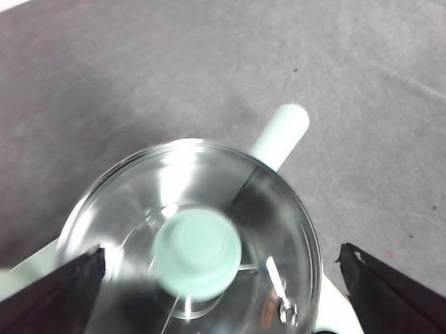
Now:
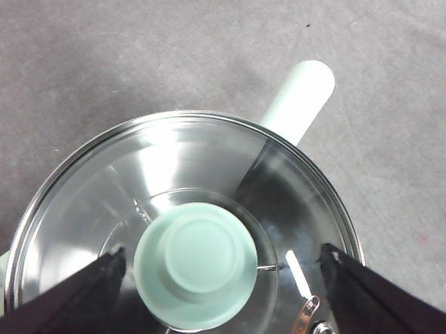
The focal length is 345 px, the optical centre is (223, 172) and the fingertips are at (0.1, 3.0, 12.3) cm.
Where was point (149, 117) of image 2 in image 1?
[162, 145]
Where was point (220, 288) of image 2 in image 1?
[214, 267]
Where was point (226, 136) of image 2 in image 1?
[223, 162]
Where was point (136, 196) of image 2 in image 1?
[150, 206]
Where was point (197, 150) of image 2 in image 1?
[199, 172]
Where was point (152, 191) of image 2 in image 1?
[163, 203]
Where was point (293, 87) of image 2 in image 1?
[276, 125]
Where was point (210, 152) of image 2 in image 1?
[209, 174]
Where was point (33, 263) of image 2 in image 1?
[73, 252]
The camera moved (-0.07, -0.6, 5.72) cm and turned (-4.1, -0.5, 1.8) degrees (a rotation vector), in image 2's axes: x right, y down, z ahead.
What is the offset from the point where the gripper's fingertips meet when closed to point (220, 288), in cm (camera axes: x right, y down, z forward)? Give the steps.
In image 1: (214, 267)
Lens distortion: small
Without the rotation = (214, 267) rotated by (4.1, 0.5, -1.8) degrees = (220, 241)
Shift in y = 241 - 288 = -47 px
Pixels from centre = 241 - 172 = 69 px
Depth = (focal length * move down - pixels from centre * move ahead) / shift = (345 * (-0.6) - 69 * 5.72) / (-47) = (-207 - 394.68) / (-47) = -601.68 / (-47) = 12.8 cm
Right of the camera = (x - centre x) * depth / focal length = (220 - 223) * 12.8 / 345 = -0.1 cm
Down from the camera = (y - centre y) * depth / focal length = (288 - 172) * 12.8 / 345 = 4.3 cm
Offset = (right, down, depth) - fingertips = (-0.1, 4.3, 12.8) - (0.1, 3.0, 12.3) = (-0.2, 1.3, 0.5) cm
Between the fingers? maybe
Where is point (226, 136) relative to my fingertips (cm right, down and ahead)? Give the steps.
In image 1: (223, 162)
Lens distortion: small
Without the rotation = (223, 162) rotated by (4.1, 0.5, -1.8) degrees = (225, 137)
Shift in x = 225 - 226 = -1 px, too small to triangulate
Depth by eye ≈ 17.8 cm
Right of the camera = (x - centre x) * depth / focal length = (226 - 223) * 17.8 / 345 = 0.2 cm
Down from the camera = (y - centre y) * depth / focal length = (136 - 172) * 17.8 / 345 = -1.9 cm
Offset = (right, down, depth) - fingertips = (0.2, -1.9, 17.8) - (0.1, 3.0, 12.3) = (0.1, -4.9, 5.5) cm
Between the fingers? no
